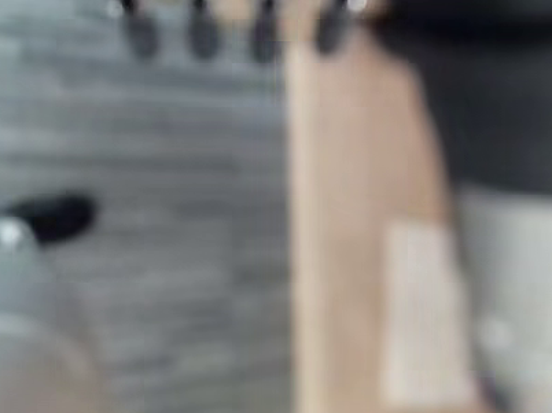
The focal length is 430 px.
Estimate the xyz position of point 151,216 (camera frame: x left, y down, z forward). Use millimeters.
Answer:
(171, 13, 578)

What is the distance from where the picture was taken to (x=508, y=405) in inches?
7.78

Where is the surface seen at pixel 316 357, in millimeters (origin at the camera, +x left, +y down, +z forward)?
(-56, 213, 619)

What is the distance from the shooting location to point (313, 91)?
644 millimetres

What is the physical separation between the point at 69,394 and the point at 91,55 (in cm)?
51.3

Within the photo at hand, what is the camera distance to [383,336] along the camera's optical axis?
2.073 feet

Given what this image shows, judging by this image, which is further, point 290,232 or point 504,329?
point 290,232

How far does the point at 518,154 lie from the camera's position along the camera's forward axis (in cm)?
11.6

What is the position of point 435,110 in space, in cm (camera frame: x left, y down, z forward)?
(-4.4, -2.7, 12.2)

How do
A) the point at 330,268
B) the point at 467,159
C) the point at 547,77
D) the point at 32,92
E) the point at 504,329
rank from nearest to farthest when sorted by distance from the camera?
the point at 547,77, the point at 467,159, the point at 504,329, the point at 32,92, the point at 330,268

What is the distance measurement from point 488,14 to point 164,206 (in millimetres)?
533

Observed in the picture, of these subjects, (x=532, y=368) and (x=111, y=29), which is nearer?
(x=532, y=368)

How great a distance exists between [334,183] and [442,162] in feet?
1.618

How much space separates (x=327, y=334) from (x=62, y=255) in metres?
0.374

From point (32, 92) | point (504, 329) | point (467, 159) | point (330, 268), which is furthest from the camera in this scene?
point (330, 268)

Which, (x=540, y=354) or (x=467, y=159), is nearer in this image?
(x=467, y=159)

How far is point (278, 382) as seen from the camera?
63.2 centimetres

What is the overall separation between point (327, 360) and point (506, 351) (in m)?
0.472

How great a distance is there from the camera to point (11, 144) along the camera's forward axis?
512mm

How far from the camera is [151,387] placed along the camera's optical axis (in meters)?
0.552

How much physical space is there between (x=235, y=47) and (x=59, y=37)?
256mm

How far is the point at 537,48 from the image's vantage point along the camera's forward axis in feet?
0.305

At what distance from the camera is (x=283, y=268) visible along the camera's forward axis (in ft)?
2.154
